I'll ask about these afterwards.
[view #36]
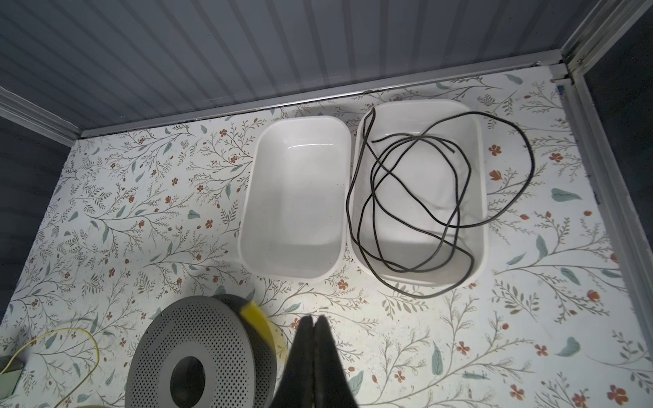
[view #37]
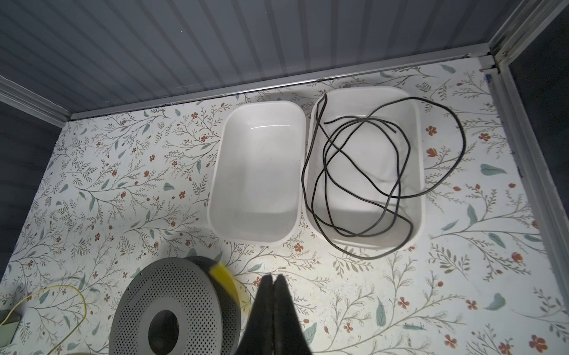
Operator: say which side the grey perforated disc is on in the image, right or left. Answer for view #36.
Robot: Left
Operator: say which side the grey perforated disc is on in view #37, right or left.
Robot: Left
